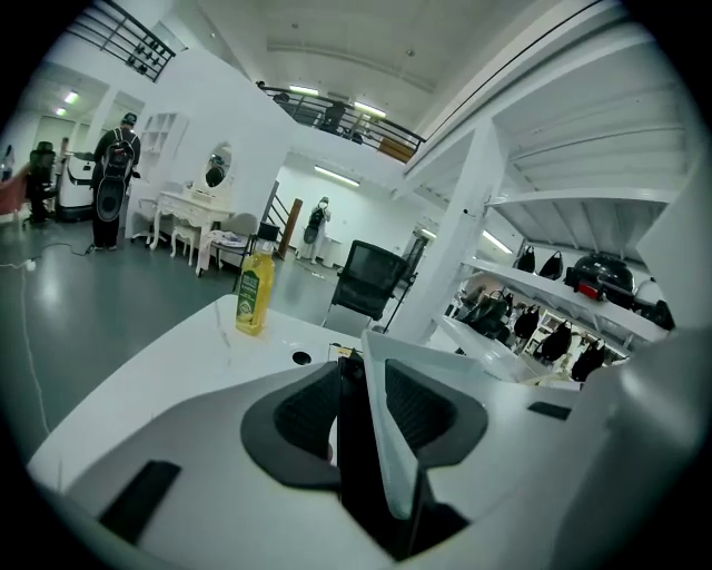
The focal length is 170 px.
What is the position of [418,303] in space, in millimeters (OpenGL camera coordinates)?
(441, -152, -1174)

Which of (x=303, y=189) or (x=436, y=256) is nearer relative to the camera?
(x=436, y=256)

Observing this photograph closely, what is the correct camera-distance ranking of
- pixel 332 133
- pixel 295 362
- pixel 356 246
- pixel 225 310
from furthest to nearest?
pixel 332 133 > pixel 356 246 > pixel 225 310 > pixel 295 362

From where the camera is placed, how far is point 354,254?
4.378ft

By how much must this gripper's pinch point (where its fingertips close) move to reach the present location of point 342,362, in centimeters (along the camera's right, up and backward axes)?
(-2.9, -5.3, -10.0)

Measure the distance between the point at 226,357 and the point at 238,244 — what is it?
1.73 metres

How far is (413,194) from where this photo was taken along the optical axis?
3460 mm

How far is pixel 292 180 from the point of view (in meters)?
3.64

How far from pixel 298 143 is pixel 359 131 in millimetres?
1382

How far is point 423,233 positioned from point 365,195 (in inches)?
77.53

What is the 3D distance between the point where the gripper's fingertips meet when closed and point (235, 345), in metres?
0.27

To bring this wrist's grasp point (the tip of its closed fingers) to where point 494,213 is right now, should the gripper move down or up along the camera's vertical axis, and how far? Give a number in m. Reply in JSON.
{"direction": "up", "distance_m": 0.553}

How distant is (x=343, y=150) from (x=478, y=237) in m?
3.39

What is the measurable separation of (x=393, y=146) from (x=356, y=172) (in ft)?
3.34

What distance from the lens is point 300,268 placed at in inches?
127.10

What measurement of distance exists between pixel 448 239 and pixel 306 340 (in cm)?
111.8

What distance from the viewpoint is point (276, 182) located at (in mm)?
1839

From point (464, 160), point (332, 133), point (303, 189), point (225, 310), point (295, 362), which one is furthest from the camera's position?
point (303, 189)

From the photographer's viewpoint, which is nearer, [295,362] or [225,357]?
[295,362]

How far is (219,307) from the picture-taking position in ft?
1.01

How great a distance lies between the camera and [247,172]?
1.64 m

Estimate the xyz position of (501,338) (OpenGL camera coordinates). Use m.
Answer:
(1.161, -0.460, -1.085)

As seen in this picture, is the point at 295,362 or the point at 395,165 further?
the point at 395,165

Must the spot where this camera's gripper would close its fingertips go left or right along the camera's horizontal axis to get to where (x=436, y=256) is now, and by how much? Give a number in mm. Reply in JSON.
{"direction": "right", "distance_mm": 563}

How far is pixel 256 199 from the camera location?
5.785ft

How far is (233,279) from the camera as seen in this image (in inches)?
71.49

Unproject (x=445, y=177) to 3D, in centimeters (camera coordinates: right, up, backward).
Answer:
(157.0, 188.5, -253.3)
